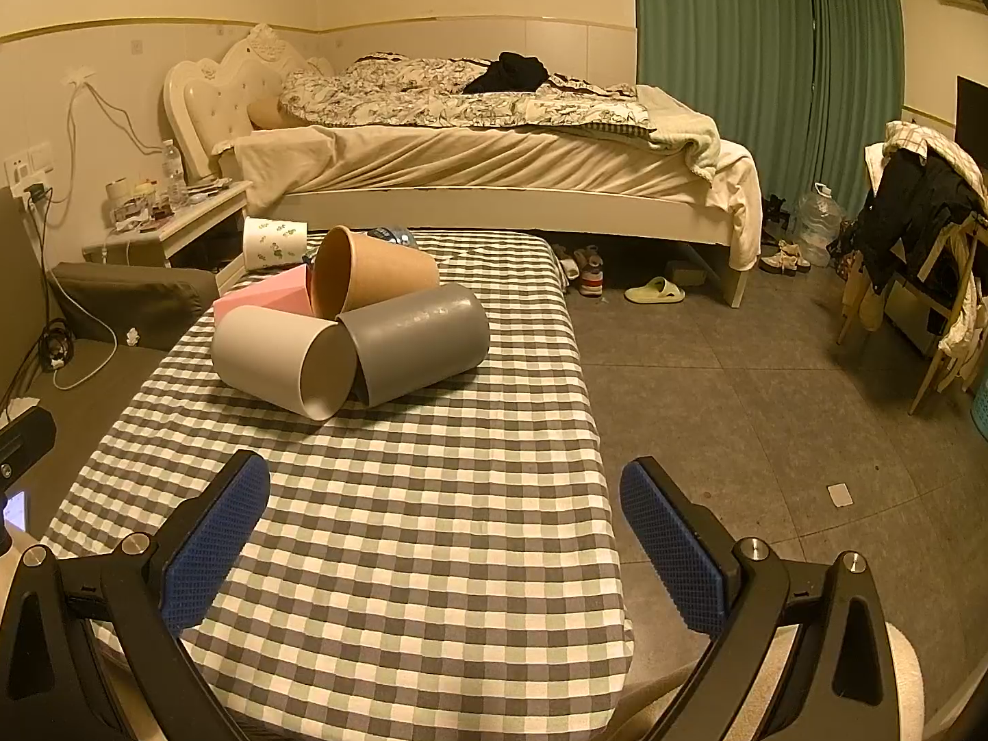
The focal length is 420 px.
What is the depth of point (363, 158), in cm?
127.2
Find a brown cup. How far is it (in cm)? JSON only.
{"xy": [357, 270], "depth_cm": 31.7}
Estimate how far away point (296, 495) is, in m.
0.243
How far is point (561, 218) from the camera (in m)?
1.274
